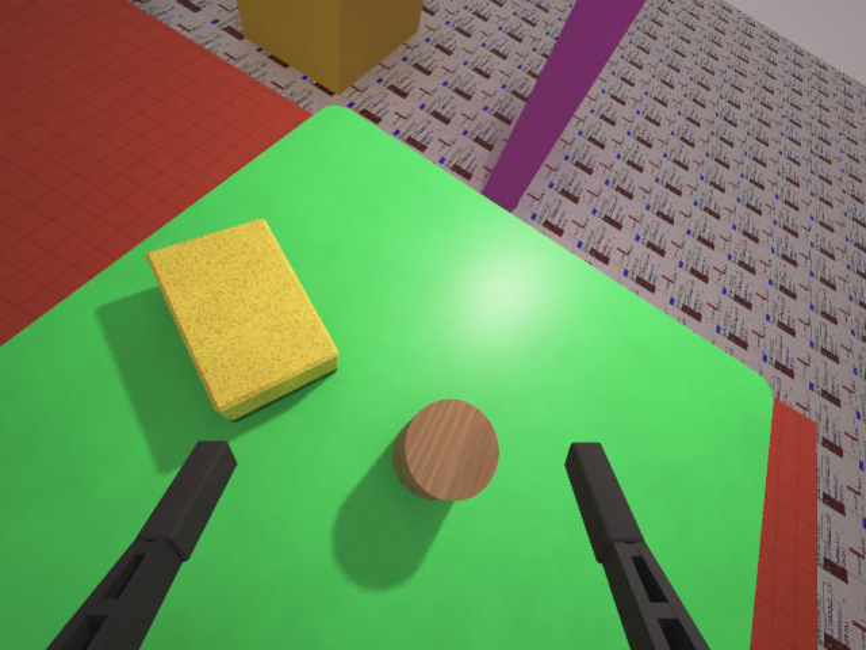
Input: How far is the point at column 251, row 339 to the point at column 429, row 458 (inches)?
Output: 4.1
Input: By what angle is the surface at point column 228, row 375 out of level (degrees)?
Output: 0
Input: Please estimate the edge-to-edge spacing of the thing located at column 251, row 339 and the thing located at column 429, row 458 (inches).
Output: 2.0
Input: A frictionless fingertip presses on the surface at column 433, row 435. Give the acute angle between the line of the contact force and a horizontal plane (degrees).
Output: 90
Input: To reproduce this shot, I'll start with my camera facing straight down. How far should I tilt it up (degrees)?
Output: 28
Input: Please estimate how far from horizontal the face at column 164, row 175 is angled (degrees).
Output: 0
